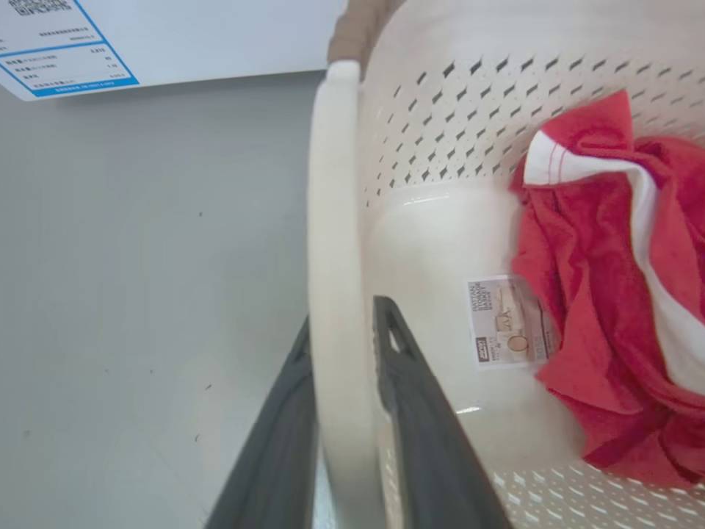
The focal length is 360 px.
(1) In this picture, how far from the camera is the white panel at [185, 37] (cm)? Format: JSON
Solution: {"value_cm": 22.3}
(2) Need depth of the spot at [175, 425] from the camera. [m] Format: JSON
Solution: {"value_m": 0.231}
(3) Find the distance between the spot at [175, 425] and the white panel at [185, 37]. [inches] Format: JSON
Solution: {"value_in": 9.6}
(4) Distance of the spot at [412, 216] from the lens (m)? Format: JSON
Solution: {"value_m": 0.251}
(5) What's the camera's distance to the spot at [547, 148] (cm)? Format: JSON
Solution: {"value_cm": 20.1}
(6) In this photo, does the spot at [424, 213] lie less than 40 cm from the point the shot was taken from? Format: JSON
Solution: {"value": true}
